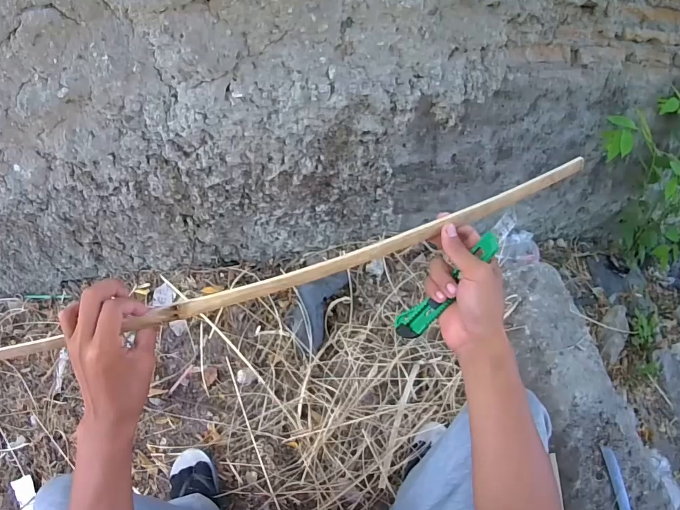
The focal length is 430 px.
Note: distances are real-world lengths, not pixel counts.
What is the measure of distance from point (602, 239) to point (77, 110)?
168.8 centimetres

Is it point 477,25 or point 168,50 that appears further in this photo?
point 477,25

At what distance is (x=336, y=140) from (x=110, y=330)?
58.7 centimetres

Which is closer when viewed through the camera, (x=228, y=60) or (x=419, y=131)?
(x=228, y=60)

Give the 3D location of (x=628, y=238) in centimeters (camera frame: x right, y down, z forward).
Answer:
(105.2, -2.7, 128.2)

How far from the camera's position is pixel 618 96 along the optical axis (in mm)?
910

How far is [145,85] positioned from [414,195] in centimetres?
63.0

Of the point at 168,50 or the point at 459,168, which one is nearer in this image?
the point at 168,50

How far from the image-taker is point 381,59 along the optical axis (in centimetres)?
68.6

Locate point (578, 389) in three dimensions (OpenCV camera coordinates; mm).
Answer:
(520, 291, 779)

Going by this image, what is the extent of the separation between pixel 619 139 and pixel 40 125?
1312 mm

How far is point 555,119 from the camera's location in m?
0.912

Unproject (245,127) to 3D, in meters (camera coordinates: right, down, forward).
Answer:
(-0.162, -0.222, 0.710)

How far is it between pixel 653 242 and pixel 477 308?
1358 millimetres

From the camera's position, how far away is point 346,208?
0.940 m

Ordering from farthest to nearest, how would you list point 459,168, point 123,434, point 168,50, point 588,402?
point 459,168
point 588,402
point 168,50
point 123,434

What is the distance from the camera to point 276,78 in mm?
662

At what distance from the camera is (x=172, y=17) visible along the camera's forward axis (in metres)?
0.532

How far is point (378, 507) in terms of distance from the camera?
2.468ft

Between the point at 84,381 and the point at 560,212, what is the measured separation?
1.306 meters

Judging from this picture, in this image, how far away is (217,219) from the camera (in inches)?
33.87

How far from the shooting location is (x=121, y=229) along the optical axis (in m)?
0.824

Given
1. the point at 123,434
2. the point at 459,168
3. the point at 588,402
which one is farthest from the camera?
the point at 459,168
